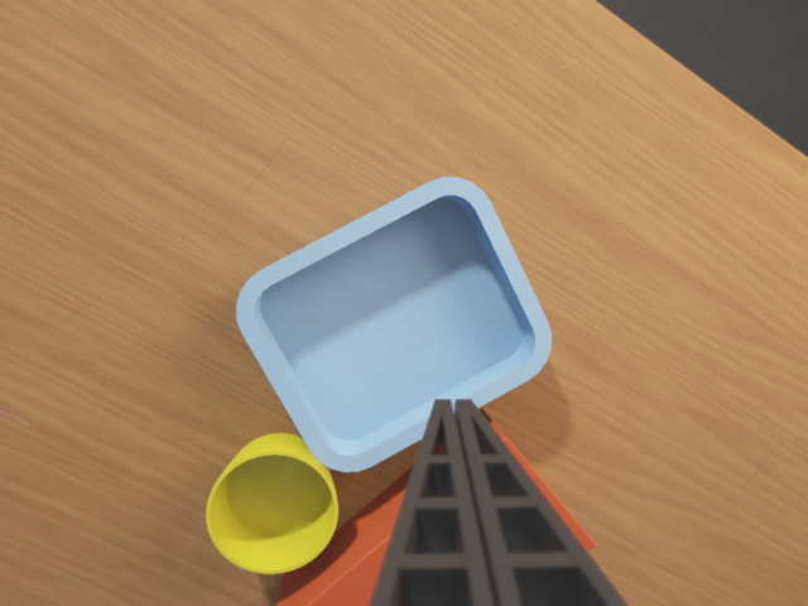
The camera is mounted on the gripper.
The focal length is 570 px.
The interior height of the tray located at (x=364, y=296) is 0.02 m.
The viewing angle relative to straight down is 10°.
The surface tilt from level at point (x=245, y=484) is 0°.
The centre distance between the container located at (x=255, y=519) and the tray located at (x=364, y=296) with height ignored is 0.10 m.
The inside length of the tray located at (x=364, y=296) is 0.10 m.
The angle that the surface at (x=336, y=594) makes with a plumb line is 90°.
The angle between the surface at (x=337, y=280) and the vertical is 90°.
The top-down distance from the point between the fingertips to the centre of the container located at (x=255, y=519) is 0.09 m.
